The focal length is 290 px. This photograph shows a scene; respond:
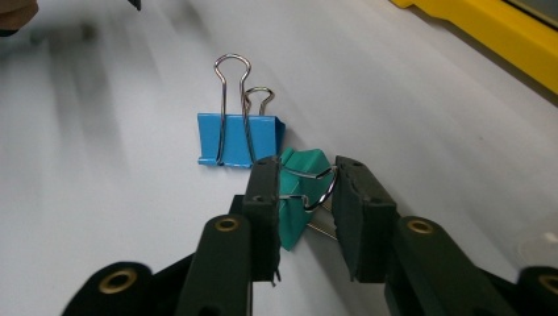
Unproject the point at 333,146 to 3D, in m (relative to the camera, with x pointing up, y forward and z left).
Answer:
(0.006, 0.146, -0.028)

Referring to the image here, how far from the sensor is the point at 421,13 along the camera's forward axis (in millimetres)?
177

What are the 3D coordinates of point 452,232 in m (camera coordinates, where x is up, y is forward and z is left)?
(-0.031, 0.117, -0.071)

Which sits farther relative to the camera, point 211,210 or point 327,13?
point 327,13

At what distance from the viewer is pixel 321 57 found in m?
0.177

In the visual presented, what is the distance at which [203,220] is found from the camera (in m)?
0.141

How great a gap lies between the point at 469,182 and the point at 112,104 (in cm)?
21.3

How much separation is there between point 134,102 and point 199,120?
2.94 inches

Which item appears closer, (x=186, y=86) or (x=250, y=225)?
(x=250, y=225)

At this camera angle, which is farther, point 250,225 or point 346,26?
point 346,26

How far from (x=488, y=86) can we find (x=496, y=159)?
0.141 ft

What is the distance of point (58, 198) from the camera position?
0.540 feet

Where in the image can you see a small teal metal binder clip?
[298,198]

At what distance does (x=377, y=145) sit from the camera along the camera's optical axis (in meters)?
0.142

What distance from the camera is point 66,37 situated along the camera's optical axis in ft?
0.799

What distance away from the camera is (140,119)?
0.596 ft

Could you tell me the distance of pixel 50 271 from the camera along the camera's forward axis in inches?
5.65

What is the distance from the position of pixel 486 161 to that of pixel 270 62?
0.129m

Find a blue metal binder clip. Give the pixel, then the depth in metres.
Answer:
[240,140], 0.141 metres
